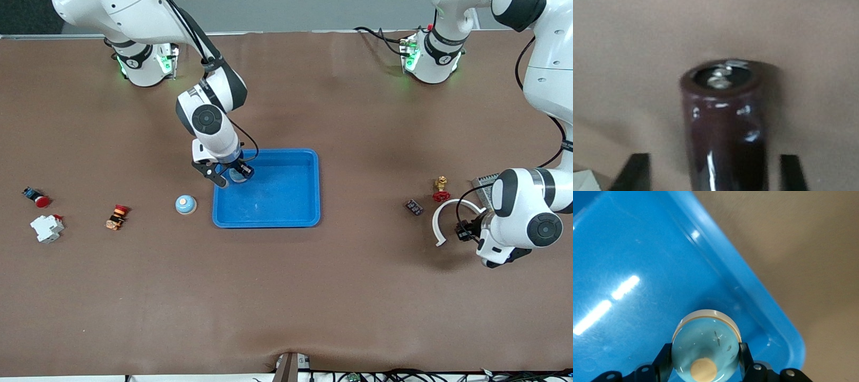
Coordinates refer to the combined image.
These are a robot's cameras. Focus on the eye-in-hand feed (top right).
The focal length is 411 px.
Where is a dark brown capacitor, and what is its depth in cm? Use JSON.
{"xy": [726, 142], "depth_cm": 13.7}
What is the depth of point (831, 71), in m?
0.153
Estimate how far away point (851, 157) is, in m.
0.166
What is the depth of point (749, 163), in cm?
14.2
